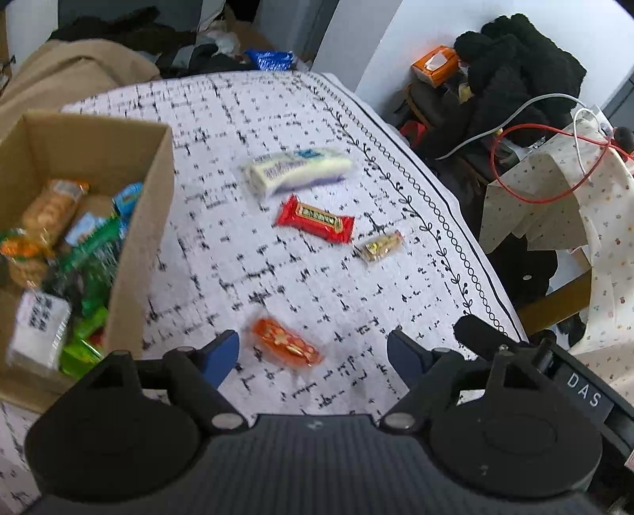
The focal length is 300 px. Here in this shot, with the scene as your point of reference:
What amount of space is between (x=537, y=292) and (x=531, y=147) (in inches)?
24.80

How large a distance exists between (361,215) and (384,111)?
30.06 inches

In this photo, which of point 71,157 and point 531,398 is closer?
point 531,398

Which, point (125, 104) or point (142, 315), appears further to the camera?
point (125, 104)

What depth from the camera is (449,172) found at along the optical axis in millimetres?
734

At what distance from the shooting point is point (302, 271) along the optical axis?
0.26 m

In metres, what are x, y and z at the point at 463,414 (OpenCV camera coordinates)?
(0.035, 0.036, 0.056)

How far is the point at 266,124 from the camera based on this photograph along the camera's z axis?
347mm

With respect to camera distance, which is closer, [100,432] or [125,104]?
[100,432]

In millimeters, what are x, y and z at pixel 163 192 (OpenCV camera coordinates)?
(-115, -54, 201)

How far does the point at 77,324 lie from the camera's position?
0.459ft

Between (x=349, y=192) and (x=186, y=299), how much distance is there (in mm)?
214

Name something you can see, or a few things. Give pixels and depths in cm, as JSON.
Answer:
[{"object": "tall-walled cardboard box", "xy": [146, 221], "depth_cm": 16.9}, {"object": "orange packet", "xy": [286, 343], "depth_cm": 20.5}]

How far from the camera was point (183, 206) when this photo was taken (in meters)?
0.26

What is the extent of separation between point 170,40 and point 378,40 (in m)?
0.97

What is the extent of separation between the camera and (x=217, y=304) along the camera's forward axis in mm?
226

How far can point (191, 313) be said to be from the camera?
0.22 metres

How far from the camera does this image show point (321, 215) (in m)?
0.28
